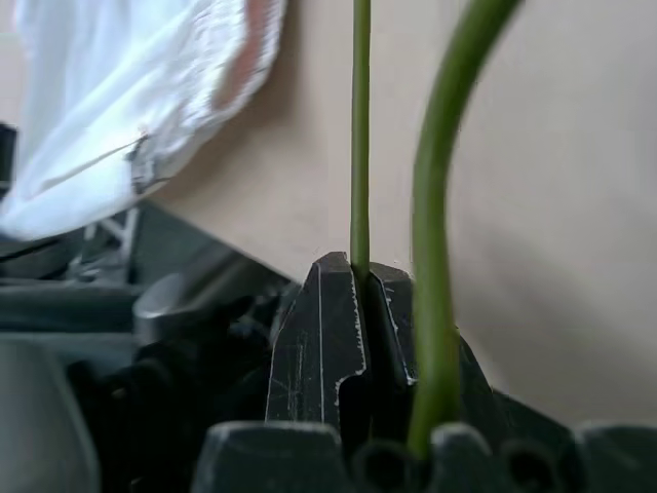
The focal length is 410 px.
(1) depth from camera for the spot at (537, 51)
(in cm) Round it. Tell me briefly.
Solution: Maybe 11 cm.
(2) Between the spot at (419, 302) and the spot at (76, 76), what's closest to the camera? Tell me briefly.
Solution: Should be the spot at (419, 302).
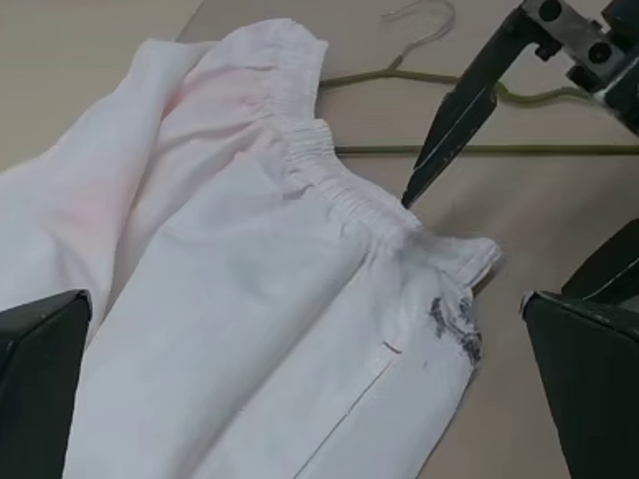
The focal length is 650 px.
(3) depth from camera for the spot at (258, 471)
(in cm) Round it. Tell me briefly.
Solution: Maybe 21 cm.
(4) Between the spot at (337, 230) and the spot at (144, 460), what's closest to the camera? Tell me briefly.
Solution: Should be the spot at (144, 460).
